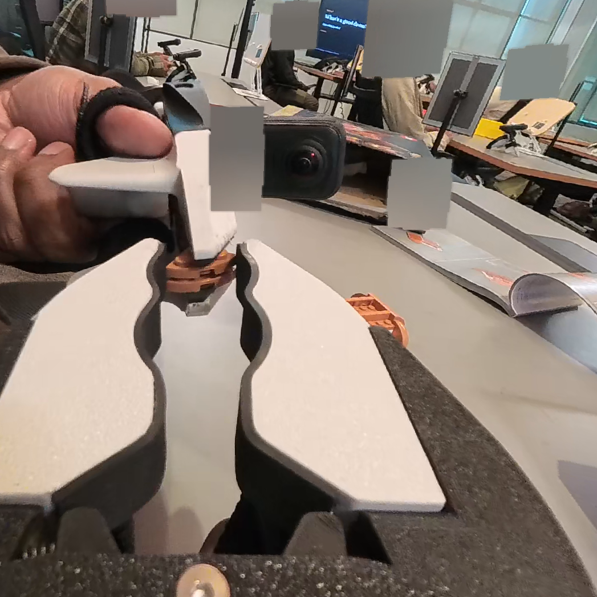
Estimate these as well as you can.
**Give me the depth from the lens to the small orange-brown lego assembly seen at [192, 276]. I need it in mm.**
The z-distance from the camera to the small orange-brown lego assembly seen at [192, 276] is 128 mm.

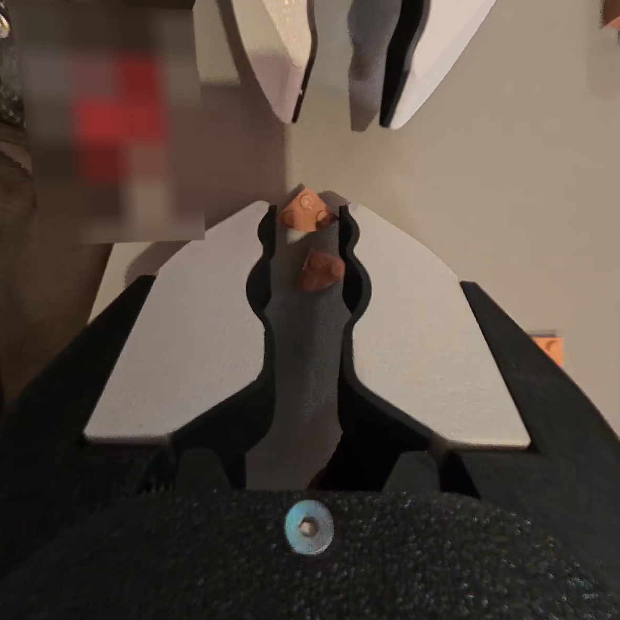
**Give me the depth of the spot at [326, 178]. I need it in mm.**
The z-distance from the camera to the spot at [326, 178] is 154 mm.

